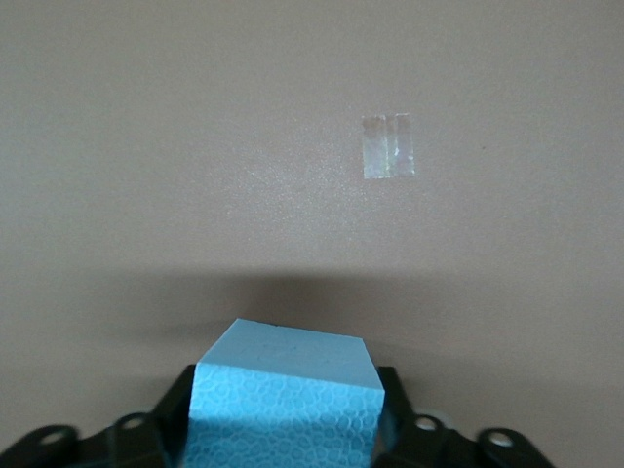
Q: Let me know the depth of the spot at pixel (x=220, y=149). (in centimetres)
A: 17.3 centimetres
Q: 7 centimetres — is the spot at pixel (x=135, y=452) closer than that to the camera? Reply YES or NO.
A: NO
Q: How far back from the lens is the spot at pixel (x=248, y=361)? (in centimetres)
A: 12.5 centimetres
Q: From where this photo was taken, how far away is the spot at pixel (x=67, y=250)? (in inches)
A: 6.8 inches
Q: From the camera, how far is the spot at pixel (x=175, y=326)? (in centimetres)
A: 17.3 centimetres
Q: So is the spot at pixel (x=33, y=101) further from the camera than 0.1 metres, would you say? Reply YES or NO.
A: YES
